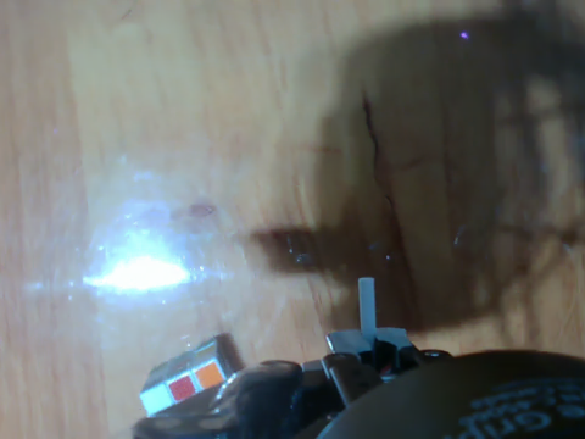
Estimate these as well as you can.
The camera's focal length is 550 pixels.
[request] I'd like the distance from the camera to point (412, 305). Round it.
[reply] 43 cm
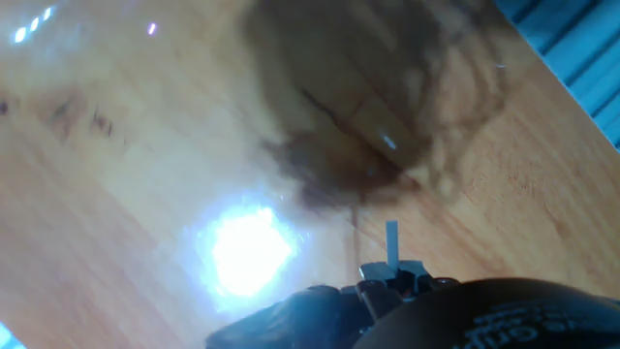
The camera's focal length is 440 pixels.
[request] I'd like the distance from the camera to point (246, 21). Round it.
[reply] 45 cm
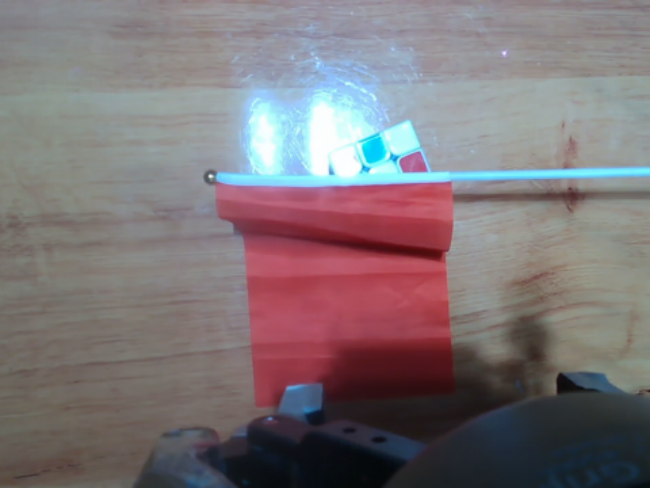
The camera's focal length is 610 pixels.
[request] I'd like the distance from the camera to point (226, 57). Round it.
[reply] 42 cm
